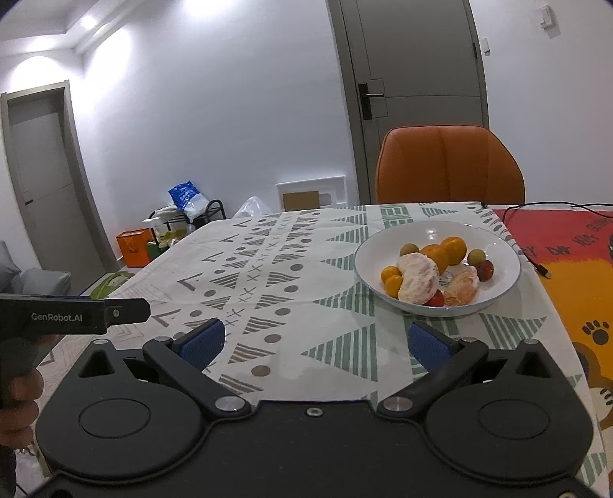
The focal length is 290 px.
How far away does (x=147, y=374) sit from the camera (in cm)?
7.5

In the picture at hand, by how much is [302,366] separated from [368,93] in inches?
66.41

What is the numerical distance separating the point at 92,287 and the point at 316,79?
2.639 m

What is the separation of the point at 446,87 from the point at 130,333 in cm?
186.2

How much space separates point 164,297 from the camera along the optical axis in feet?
1.326

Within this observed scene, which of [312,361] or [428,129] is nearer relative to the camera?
[312,361]

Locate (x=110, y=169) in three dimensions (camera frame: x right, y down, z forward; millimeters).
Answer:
(-1927, -784, 2111)

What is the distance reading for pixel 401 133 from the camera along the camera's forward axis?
786 millimetres

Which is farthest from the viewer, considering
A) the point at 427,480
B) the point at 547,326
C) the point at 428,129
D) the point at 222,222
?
the point at 428,129

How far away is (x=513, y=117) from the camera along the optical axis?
1.090m

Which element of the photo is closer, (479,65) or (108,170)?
(479,65)

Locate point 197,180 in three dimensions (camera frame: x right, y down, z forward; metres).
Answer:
(-0.898, -0.555, 2.008)

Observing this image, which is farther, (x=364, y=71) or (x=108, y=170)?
(x=108, y=170)

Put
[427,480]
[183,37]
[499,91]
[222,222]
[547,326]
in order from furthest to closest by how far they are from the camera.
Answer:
[183,37]
[499,91]
[222,222]
[547,326]
[427,480]

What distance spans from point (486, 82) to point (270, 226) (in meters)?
1.635

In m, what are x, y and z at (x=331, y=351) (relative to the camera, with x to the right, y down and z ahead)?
(0.017, 0.096, 0.267)

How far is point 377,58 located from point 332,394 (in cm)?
178.2

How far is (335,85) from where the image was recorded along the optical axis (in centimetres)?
153.1

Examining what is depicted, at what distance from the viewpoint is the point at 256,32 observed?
1431 millimetres

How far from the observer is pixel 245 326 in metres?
0.325

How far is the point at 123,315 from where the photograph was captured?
0.167 meters

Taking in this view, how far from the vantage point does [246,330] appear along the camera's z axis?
12.47 inches

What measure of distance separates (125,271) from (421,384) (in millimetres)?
2961
